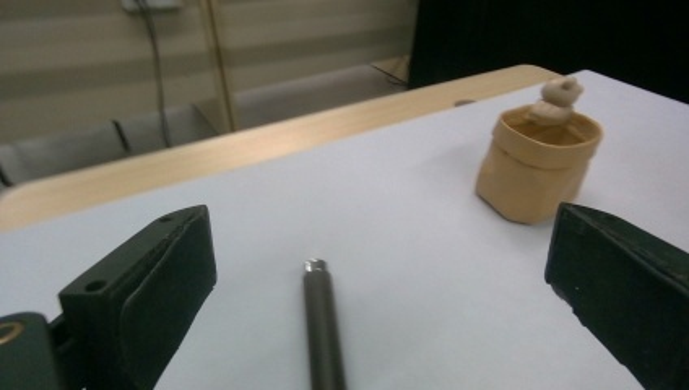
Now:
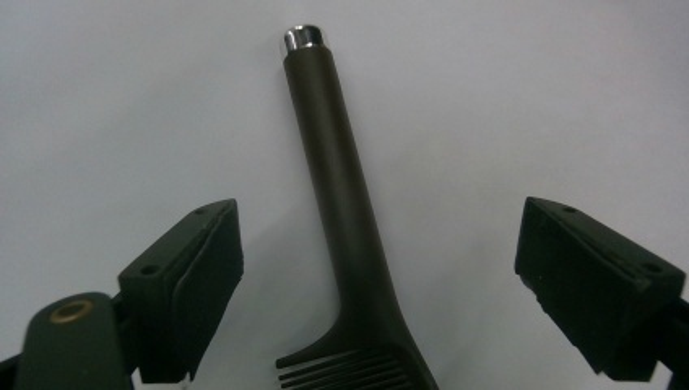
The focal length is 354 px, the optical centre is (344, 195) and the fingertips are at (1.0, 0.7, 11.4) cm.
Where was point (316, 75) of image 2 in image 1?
[319, 286]
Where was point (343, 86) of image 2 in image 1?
[337, 296]
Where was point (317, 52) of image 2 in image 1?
[322, 274]
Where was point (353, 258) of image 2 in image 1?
out of view
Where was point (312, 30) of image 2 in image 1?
[321, 262]
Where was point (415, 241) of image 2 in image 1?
out of view
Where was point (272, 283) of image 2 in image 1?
out of view
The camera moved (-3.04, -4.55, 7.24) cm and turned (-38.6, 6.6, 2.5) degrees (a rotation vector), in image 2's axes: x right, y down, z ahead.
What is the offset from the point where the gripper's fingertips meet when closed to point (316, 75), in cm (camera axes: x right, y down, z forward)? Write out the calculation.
Match in image 1: (319, 286)
Lens distortion: small
With the camera's turn undone = (319, 286) rotated by (38.6, -6.6, -2.5) degrees = (272, 37)
Disparity in x = 272 − 316 = -44 px
Pixels from centre = 272 − 344 = -72 px
Depth = (focal length × move right − pixels from centre × move ahead) ÷ disparity = (354 × (-3.04) − (-72) × 7.24) ÷ (-44) = (-1076.16 − (-521.28)) ÷ (-44) = -554.88 ÷ (-44) = 12.6 cm
Right of the camera = (x − centre x) × depth ÷ focal length = (316 − 344) × 12.6 ÷ 354 = -1.0 cm
Down from the camera = (y − centre y) × depth ÷ focal length = (75 − 195) × 12.6 ÷ 354 = -4.3 cm
Offset = (right, down, depth) − fingertips = (-1.0, -4.3, 12.6) − (1.0, 0.7, 11.4) = (-2.0, -5.0, 1.2) cm
Would closing now pinch that exact spot? no
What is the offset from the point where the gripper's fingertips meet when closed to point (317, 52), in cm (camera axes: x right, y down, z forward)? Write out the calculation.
Match in image 1: (322, 274)
Lens distortion: small
With the camera's turn undone = (322, 274) rotated by (38.6, -6.6, -2.5) degrees = (273, 23)
Disparity in x = 273 − 317 = -44 px
Pixels from centre = 273 − 344 = -71 px
Depth = (focal length × move right − pixels from centre × move ahead) ÷ disparity = (354 × (-3.04) − (-71) × 7.24) ÷ (-44) = (-1076.16 − (-514.04)) ÷ (-44) = -562.12 ÷ (-44) = 12.8 cm
Right of the camera = (x − centre x) × depth ÷ focal length = (317 − 344) × 12.8 ÷ 354 = -1.0 cm
Down from the camera = (y − centre y) × depth ÷ focal length = (52 − 195) × 12.8 ÷ 354 = -5.2 cm
Offset = (right, down, depth) − fingertips = (-1.0, -5.2, 12.8) − (1.0, 0.7, 11.4) = (-2.0, -5.9, 1.4) cm
Would closing now pinch that exact spot? no
